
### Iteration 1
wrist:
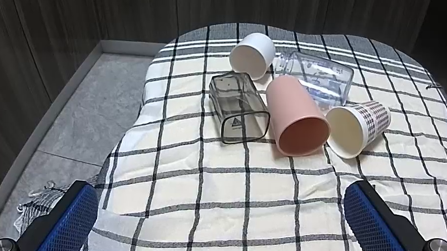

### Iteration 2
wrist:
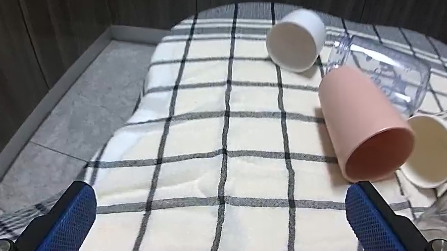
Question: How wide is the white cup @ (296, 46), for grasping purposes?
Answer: 6.5 centimetres

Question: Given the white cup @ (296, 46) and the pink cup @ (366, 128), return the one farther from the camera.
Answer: the white cup

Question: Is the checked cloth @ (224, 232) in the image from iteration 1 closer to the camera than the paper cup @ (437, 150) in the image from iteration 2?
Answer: no

